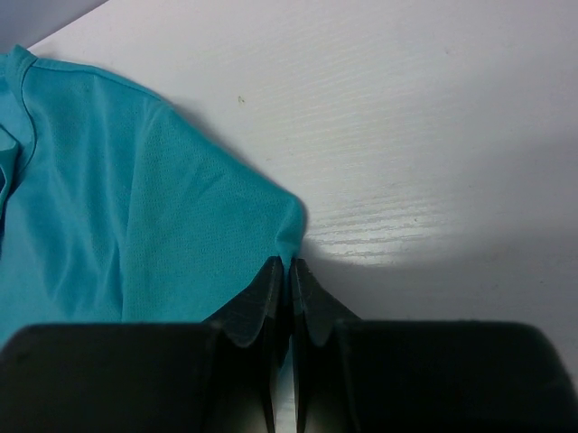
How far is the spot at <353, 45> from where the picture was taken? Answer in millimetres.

145 millimetres

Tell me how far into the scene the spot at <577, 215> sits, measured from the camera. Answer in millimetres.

109 millimetres

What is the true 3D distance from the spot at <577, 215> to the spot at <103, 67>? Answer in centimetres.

24.8 centimetres

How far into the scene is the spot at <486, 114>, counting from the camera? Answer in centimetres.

12.2 centimetres

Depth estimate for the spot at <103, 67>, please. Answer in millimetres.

217 millimetres

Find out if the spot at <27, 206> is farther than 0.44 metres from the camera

no

